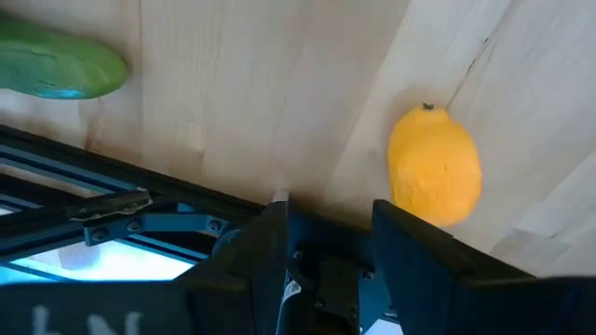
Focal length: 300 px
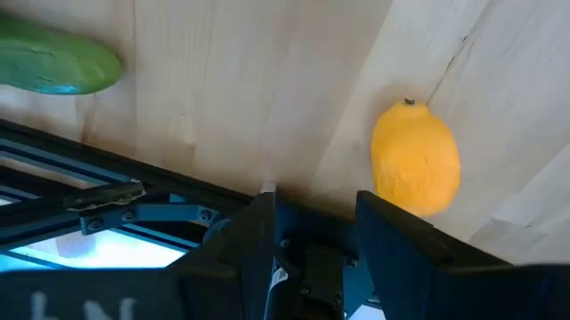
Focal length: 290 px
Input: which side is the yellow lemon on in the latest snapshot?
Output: Right.
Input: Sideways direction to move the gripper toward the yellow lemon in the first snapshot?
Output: Right.
